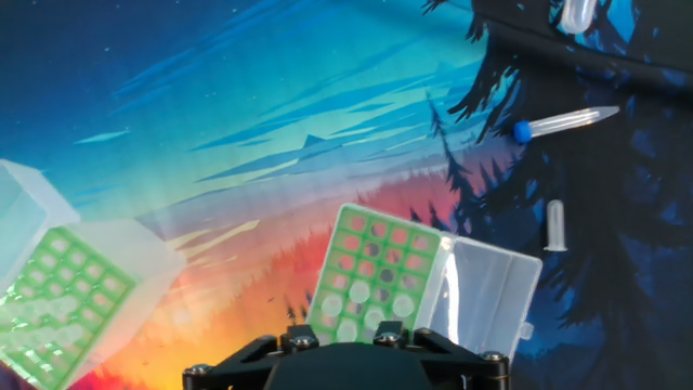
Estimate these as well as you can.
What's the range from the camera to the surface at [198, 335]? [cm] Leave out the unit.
54.9
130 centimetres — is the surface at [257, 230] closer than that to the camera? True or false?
true
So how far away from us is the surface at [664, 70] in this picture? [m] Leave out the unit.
0.490
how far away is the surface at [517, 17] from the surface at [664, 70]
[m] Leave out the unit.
0.155
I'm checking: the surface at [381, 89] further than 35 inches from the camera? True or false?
false
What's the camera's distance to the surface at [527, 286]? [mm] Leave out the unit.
439
